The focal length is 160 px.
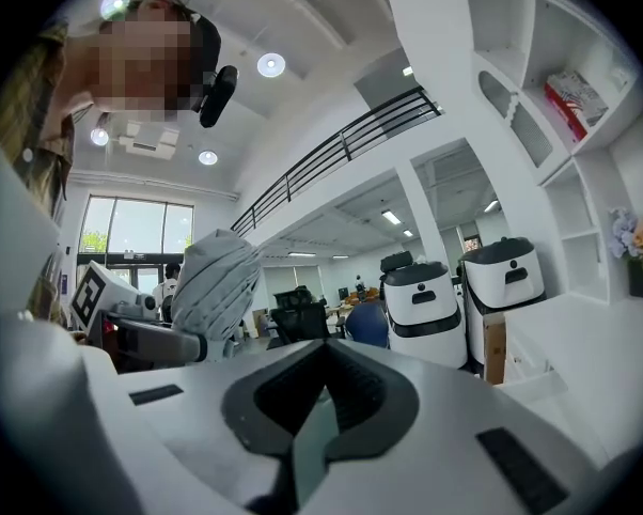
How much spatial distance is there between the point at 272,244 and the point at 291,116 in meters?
3.52

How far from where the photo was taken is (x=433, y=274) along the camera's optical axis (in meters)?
0.97

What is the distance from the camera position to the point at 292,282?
677.9 cm

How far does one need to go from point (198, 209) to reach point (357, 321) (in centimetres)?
602.1

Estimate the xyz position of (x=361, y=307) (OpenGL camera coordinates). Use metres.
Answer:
(0.399, -0.500, -1.547)

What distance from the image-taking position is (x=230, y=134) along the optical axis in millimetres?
3446

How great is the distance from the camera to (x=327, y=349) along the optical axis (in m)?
0.10

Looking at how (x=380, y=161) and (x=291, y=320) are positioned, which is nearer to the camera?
(x=291, y=320)

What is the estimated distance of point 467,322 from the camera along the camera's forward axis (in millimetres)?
959

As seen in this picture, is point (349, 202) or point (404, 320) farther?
point (349, 202)

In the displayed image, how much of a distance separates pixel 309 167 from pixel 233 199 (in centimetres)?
384.6

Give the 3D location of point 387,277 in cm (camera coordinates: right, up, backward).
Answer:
(52.8, -16.0, -123.1)

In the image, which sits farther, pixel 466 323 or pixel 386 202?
pixel 386 202

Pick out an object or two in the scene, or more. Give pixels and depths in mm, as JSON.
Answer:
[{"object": "umbrella", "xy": [214, 290], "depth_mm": 129}]

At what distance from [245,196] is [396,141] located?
4.77 meters

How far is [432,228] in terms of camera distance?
5.108ft

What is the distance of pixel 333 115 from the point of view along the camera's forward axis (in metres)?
2.64

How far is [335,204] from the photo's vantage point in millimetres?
2746
